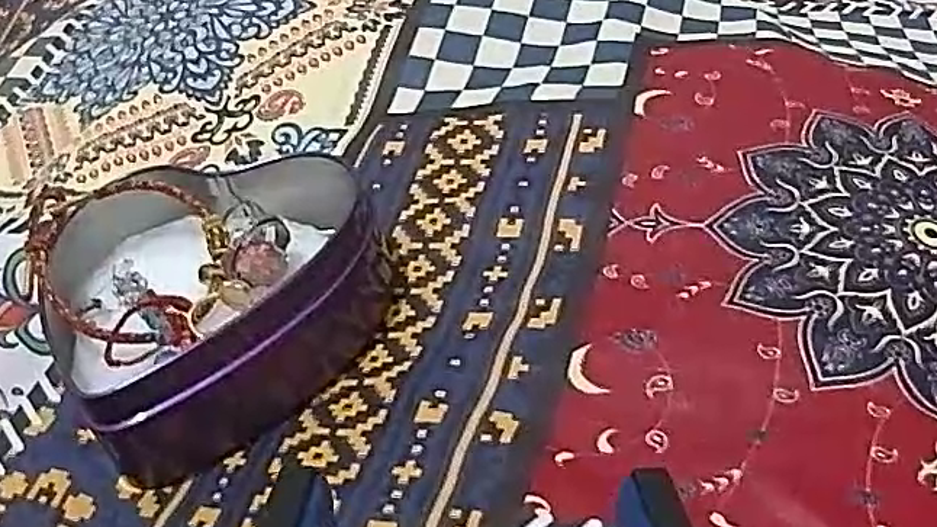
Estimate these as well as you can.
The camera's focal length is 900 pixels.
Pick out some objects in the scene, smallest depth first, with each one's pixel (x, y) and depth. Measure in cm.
1. purple heart-shaped tin: [248, 373]; 21.4 cm
2. red beaded bracelet: [51, 208]; 29.8 cm

